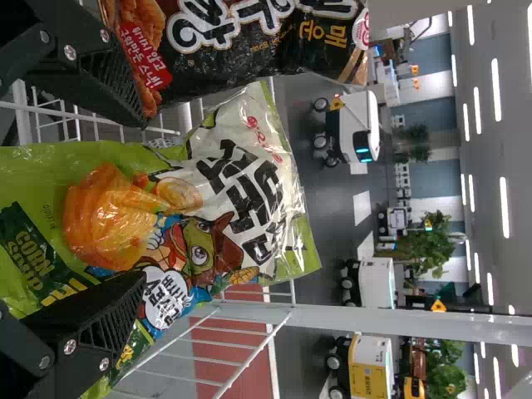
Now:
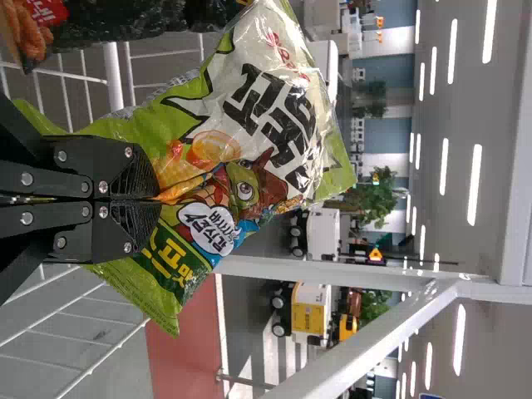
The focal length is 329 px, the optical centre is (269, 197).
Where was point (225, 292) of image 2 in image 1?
[277, 350]
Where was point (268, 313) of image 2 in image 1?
[324, 375]
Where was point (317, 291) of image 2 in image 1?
[377, 349]
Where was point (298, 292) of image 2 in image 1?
[355, 350]
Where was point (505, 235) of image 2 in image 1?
out of view
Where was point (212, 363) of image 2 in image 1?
out of view
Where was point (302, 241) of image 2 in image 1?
[354, 294]
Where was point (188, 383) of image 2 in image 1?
out of view
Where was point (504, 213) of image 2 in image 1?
out of view
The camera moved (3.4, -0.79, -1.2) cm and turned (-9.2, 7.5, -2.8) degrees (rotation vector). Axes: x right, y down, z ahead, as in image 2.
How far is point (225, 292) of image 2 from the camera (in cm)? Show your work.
In image 1: (277, 350)
Lens distortion: small
Corrected for the turn = (277, 350) rotated by (9.2, -7.5, 2.8) degrees = (229, 290)
Parallax in x = 229 - 225 = 4 px, too small to triangulate
Depth ≈ 281.9 cm
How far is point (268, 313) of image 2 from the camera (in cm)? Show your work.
In image 1: (324, 375)
Lens distortion: small
Corrected for the turn = (324, 375) rotated by (9.2, -7.5, 2.8) degrees = (271, 311)
Parallax in x = 271 - 268 = 3 px, too small to triangulate
Depth ≈ 385.1 cm
